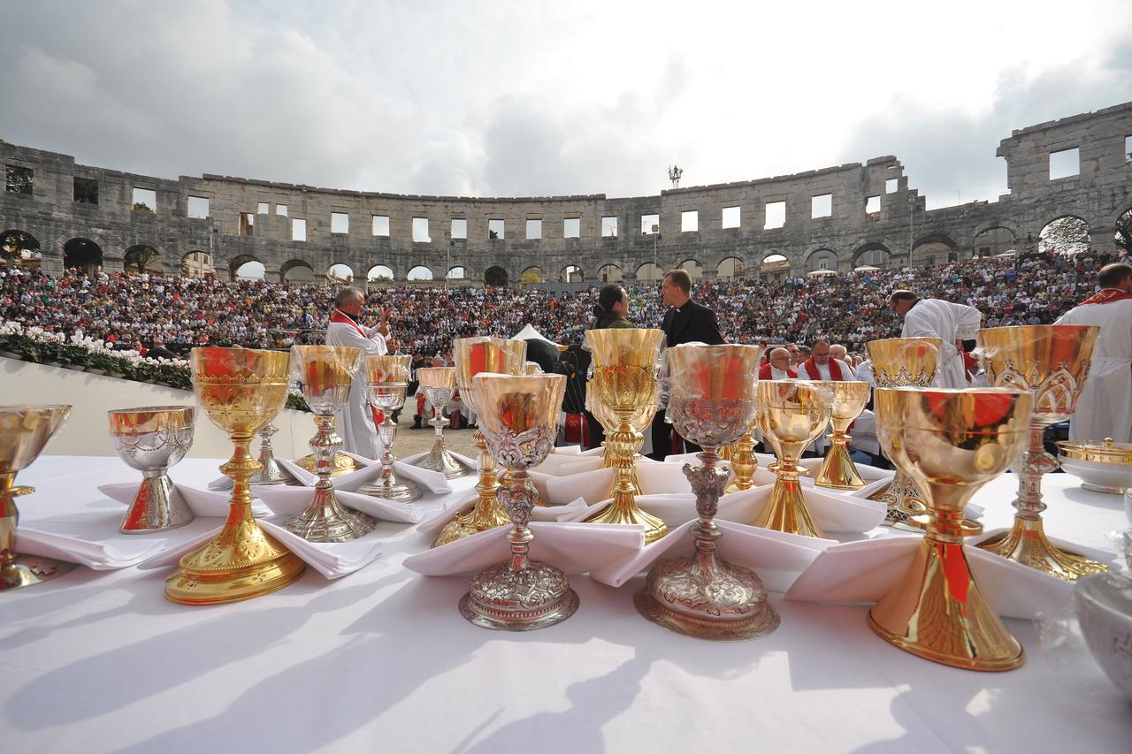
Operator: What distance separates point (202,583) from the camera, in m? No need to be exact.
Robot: 1.19
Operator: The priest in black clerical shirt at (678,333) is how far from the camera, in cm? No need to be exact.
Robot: 431
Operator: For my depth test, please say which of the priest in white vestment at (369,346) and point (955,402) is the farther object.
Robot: priest in white vestment at (369,346)
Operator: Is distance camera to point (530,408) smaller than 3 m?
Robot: yep
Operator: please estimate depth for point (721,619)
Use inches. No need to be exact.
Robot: 42
